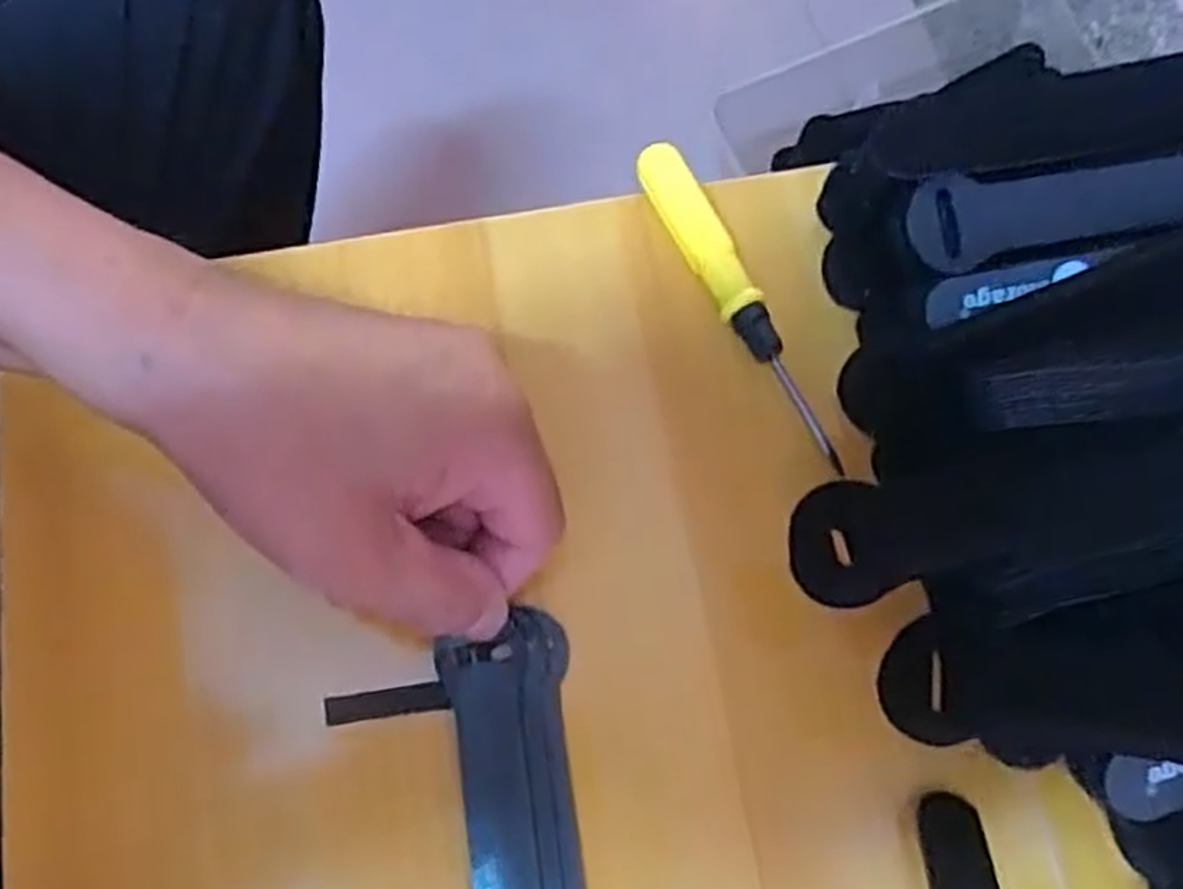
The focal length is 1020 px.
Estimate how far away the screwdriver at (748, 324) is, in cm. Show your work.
Opposite edges: (646, 146), (843, 470)
True size parallel to the image plane ≈ 12.6 cm
Size in the image = √((843 − 646)² + (470 − 146)²) = 379 px
Distance from the camera = focal length × true size / size in the image = 1020 × 12.6 / 379 = 33.9 cm
